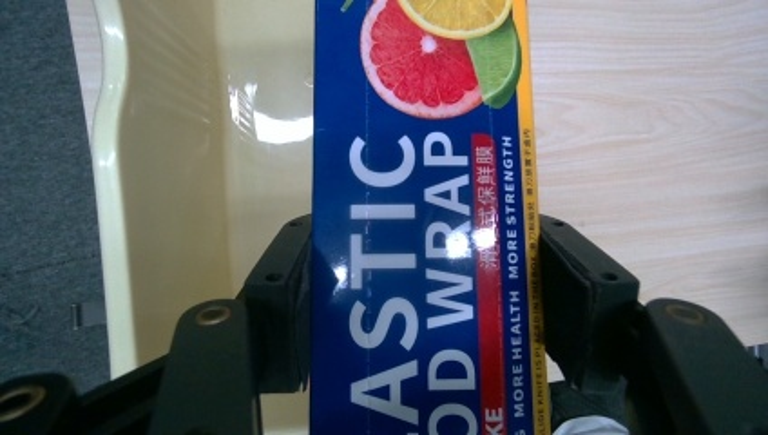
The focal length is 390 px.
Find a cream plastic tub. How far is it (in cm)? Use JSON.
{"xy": [203, 122], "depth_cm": 26.7}
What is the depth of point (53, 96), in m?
0.886
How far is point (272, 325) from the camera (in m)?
0.072
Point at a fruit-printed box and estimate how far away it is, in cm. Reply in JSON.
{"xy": [430, 367], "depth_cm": 8.3}
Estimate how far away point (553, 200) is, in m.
0.362
